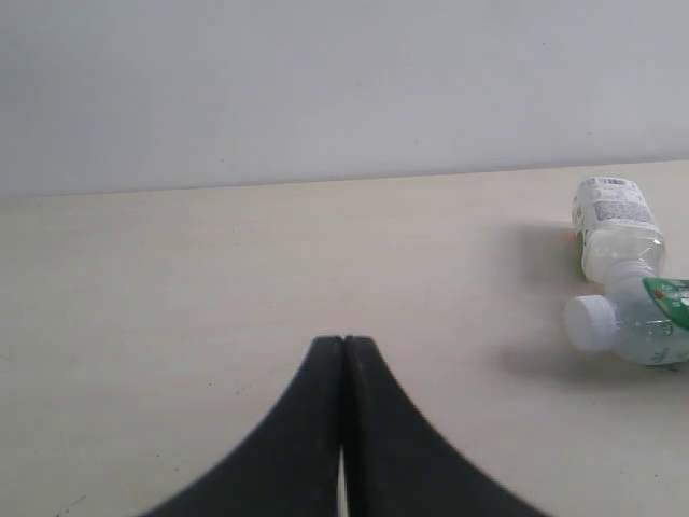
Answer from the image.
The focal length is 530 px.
delta depth the point at [477, 196] vs the point at [304, 338]? Roughly is fine.
Answer:
The range offset of the point at [477, 196] beyond the point at [304, 338] is 23 cm.
How far is the point at [304, 338] to the point at [270, 420]? Roughly is fine.
Answer:
In the real scene, the point at [304, 338] and the point at [270, 420] are separated by 35 cm, point to point.
Roughly how far is the point at [448, 164] from the point at [353, 247] in the actual scene? Roughly is fine.
Answer:
The vector from the point at [448, 164] to the point at [353, 247] has a length of 25 cm.
